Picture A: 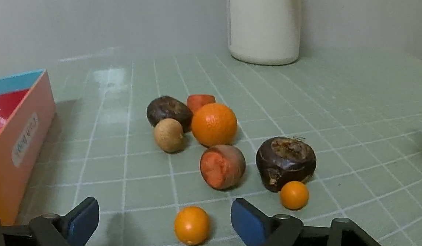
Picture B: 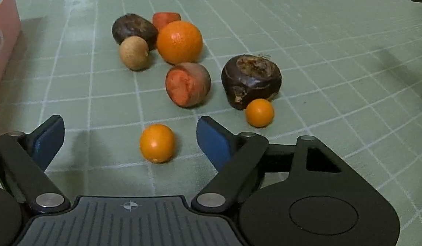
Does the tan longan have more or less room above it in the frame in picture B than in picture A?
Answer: less
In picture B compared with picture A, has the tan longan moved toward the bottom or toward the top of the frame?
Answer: toward the top
